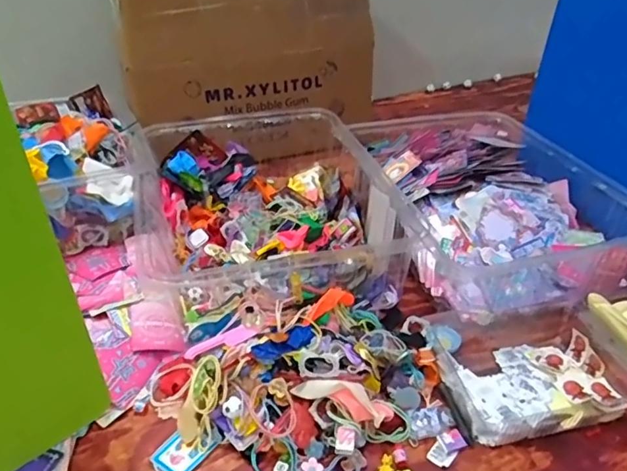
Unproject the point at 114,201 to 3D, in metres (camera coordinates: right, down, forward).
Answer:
(-0.298, -0.051, 0.808)

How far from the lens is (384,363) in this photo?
613 mm

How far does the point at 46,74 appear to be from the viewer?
108.9cm

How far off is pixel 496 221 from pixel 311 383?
0.41 m

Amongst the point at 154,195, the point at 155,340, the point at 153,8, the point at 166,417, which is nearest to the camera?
the point at 166,417

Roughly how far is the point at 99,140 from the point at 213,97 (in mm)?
261

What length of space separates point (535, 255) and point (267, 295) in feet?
1.26

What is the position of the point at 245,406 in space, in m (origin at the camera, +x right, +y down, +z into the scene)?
(-0.070, 0.177, 0.549)

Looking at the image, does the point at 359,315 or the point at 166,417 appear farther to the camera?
the point at 359,315

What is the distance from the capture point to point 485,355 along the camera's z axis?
0.66 meters

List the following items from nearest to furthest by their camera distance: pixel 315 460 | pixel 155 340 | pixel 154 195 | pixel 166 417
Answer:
pixel 315 460
pixel 166 417
pixel 155 340
pixel 154 195

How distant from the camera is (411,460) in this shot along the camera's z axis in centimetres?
53.8

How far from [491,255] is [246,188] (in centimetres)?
41.5

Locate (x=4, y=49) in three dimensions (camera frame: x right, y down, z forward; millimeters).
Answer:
(-593, -357, 1041)

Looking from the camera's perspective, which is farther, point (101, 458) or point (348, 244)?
point (348, 244)

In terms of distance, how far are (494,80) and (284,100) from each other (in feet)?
3.13

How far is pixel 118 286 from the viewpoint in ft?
2.40

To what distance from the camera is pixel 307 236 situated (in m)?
0.76

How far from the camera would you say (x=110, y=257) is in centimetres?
78.1

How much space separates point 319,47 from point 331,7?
78mm

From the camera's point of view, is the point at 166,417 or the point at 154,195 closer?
the point at 166,417

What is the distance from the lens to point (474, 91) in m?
1.58

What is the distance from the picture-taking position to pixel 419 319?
0.70 m
